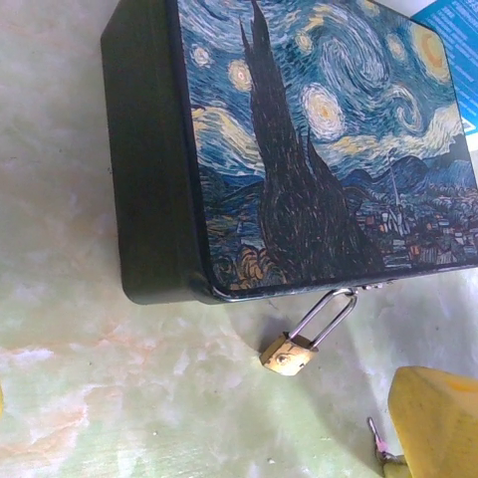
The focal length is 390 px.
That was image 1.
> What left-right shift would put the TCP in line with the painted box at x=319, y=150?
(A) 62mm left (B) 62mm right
B
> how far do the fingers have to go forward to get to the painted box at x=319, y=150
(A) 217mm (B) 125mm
B
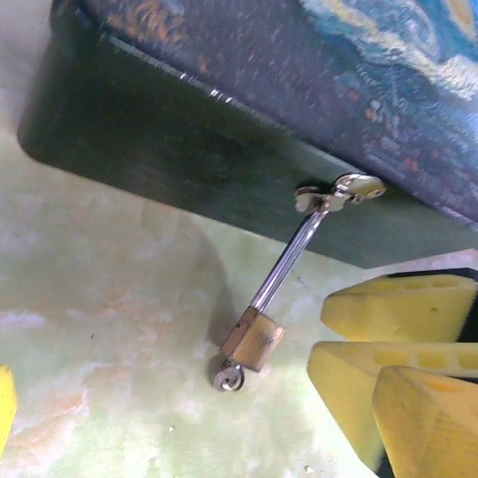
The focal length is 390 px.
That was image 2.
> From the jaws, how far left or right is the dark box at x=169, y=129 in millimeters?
9mm left.
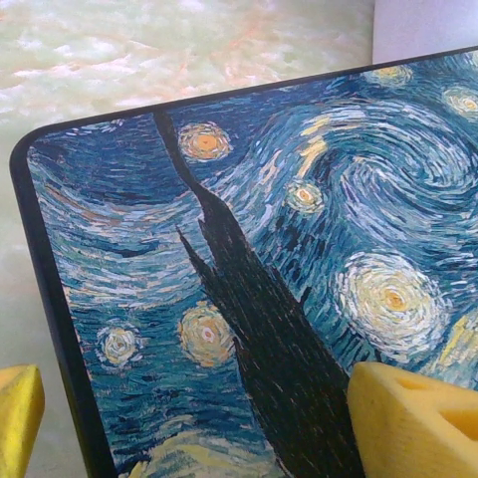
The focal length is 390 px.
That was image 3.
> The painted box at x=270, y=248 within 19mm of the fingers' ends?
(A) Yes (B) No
B
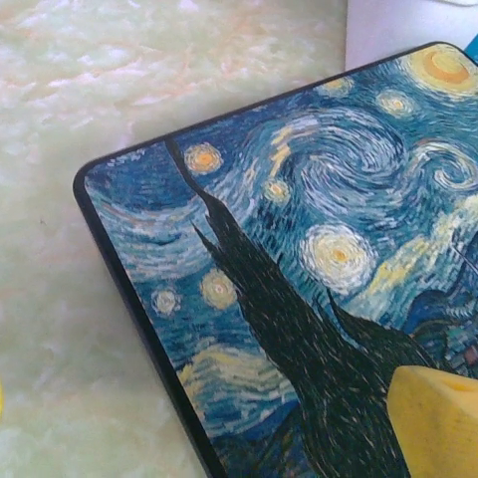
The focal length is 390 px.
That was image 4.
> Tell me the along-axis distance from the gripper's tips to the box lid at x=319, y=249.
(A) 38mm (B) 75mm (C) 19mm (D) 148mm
B
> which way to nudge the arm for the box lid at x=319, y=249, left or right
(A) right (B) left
A
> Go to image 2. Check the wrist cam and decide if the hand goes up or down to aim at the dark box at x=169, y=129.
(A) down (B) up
B
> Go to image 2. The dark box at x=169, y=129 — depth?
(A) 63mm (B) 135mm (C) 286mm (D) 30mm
B
